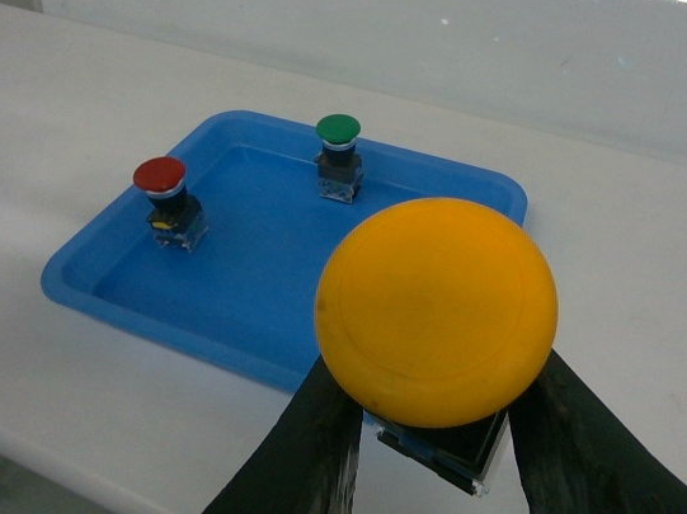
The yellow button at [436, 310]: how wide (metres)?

0.035 m

